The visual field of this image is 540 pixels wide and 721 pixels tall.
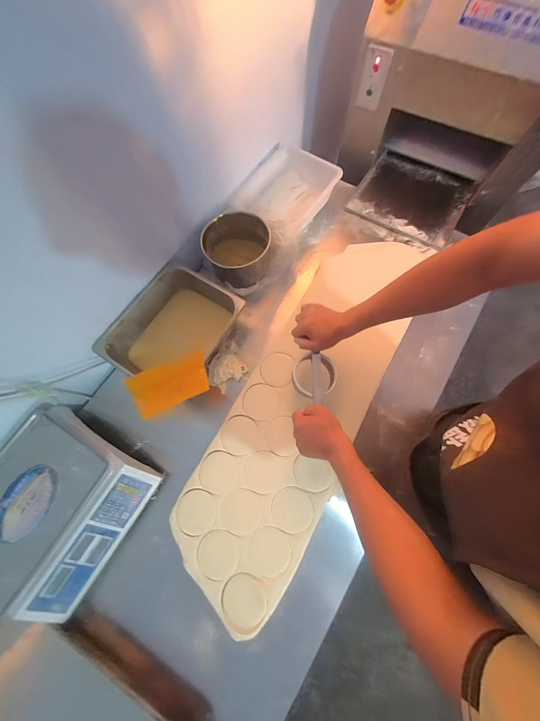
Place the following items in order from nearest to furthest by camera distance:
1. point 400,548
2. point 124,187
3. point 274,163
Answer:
1. point 400,548
2. point 124,187
3. point 274,163

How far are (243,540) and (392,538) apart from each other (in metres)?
0.38

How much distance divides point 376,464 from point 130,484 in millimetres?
591

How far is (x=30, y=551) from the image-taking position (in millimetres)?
515

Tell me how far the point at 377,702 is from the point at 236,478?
5.895 feet

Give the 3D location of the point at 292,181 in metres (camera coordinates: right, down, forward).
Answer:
(0.080, -0.636, 0.876)

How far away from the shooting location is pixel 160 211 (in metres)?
0.61

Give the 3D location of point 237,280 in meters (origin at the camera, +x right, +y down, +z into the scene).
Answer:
(-0.101, -0.248, 0.763)

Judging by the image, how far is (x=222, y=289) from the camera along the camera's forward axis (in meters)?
0.68

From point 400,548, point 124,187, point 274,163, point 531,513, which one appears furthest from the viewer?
point 274,163

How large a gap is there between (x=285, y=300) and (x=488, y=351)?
57.99 inches

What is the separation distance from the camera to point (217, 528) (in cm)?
58.0

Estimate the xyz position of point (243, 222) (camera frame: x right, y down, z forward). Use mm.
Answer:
(-77, -406, 728)

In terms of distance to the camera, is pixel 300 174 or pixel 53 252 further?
pixel 300 174

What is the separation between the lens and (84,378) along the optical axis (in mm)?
659

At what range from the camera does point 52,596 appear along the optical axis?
51.1 centimetres

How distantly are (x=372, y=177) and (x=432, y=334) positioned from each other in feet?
1.96

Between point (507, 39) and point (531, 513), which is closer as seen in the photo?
point (531, 513)

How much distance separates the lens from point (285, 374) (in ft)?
2.25

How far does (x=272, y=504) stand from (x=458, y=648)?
1.352ft

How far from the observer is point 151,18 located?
398 millimetres

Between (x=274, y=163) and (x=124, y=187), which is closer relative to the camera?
(x=124, y=187)

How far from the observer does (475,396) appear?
1.37 meters
